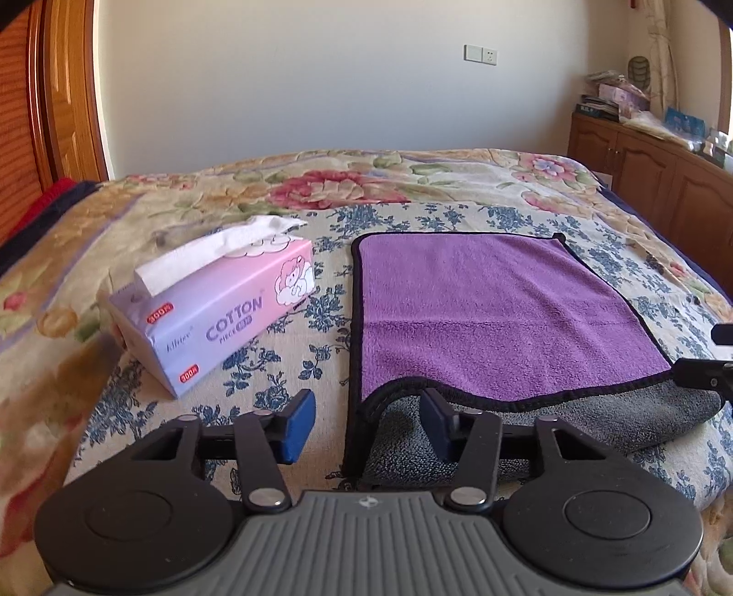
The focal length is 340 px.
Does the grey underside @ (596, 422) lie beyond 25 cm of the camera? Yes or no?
no
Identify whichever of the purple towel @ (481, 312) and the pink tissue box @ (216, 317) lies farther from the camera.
purple towel
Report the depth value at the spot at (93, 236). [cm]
42.3
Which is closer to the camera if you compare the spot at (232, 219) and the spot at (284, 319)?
spot at (284, 319)
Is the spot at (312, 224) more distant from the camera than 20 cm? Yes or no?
yes
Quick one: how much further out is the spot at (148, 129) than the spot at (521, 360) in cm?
99.8
